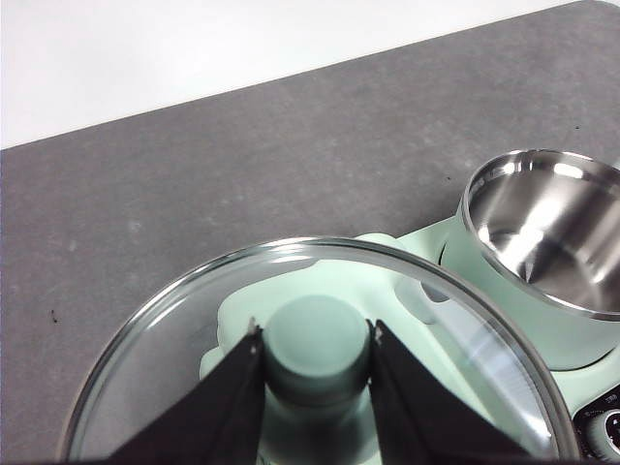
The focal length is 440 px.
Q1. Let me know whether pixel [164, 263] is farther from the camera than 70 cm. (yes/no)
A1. no

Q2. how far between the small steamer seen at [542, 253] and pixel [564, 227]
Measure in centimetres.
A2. 2.9 cm

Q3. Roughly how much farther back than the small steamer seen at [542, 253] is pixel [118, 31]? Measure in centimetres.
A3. 12.3 cm

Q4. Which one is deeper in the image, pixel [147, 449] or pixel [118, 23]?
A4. pixel [118, 23]

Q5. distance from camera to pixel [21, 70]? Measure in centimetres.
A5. 49.7 cm

